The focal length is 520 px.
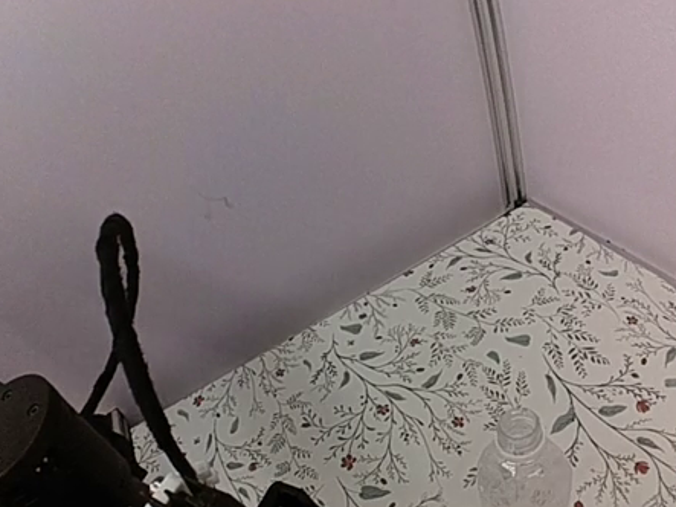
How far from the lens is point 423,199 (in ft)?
2.616

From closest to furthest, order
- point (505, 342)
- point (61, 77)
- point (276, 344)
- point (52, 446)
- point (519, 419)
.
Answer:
point (52, 446), point (519, 419), point (61, 77), point (505, 342), point (276, 344)

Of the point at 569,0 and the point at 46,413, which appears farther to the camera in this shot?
the point at 569,0

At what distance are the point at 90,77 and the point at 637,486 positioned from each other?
0.714 metres

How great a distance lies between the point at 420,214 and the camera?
808 millimetres

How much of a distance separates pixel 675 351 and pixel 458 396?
26.0cm

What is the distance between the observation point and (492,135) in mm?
803

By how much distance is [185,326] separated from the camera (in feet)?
2.327

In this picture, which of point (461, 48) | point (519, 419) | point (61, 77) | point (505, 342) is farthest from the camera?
point (461, 48)

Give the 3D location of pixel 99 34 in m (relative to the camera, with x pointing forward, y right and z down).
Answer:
(0.512, -0.271, -0.246)

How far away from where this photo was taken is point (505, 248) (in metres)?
0.738

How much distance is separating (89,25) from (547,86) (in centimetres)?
59.7

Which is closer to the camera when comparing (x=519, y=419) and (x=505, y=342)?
(x=519, y=419)

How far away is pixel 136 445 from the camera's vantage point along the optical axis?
0.654 m

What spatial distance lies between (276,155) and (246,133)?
5.2cm

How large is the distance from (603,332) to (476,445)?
0.691 feet

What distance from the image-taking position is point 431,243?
84.2 cm

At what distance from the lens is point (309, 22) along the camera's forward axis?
1.997 ft

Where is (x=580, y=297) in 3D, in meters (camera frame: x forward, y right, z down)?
(0.613, 0.309, 0.054)

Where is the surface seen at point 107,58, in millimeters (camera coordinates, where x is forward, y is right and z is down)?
(527, -264, -221)

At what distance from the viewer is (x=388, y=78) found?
68.8 centimetres

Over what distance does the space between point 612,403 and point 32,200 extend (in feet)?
2.286

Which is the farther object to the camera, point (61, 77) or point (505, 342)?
point (505, 342)
